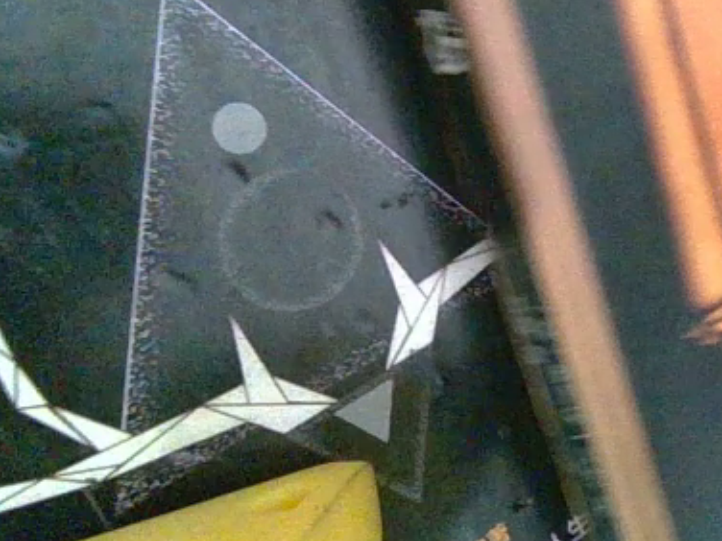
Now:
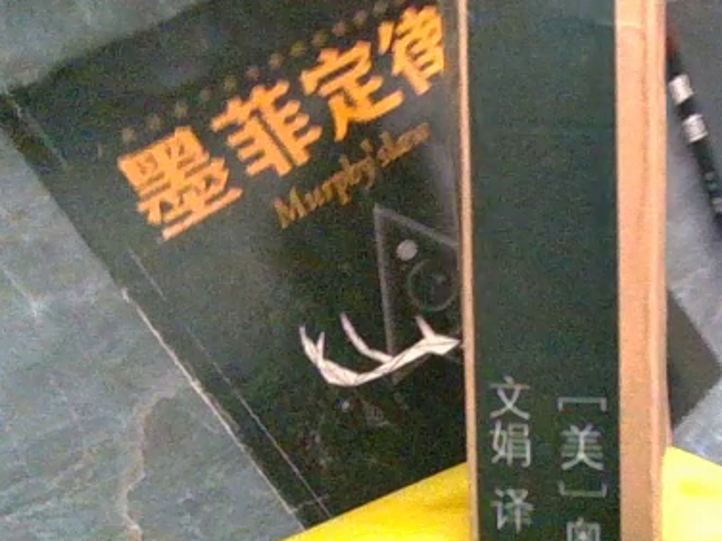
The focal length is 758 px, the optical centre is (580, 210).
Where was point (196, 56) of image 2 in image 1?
out of view
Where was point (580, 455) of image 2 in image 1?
moved
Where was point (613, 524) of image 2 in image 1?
moved
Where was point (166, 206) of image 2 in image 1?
out of view
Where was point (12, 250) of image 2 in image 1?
out of view
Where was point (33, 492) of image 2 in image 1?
out of view
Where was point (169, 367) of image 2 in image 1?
out of view
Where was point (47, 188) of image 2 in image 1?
out of view
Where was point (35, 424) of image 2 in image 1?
out of view
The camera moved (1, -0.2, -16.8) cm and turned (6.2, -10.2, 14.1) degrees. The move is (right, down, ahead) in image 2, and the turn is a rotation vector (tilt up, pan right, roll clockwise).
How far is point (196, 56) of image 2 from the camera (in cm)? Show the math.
In image 1: out of view, so can't triangulate
Depth by eye ~ 23.4 cm
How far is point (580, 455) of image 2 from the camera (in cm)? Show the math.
In image 1: it moved, so can't triangulate
Depth by eye ~ 4.9 cm
